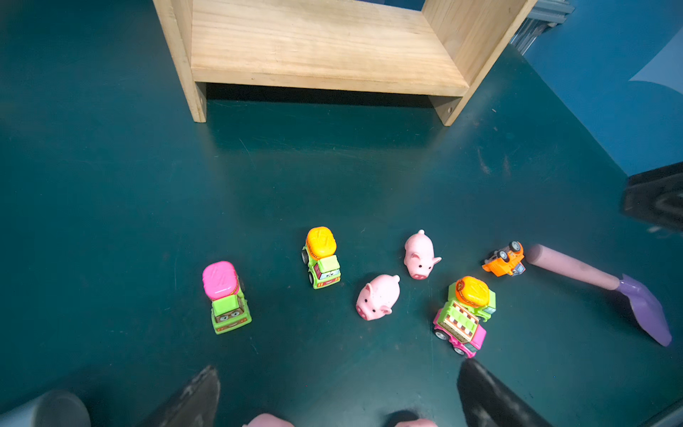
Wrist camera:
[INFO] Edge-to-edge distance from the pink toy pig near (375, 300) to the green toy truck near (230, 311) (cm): 9.8
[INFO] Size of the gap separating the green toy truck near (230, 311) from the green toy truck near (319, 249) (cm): 6.1
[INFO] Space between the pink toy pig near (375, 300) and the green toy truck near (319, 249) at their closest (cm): 2.4
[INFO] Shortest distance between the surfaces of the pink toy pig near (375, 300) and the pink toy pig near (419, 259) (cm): 2.8
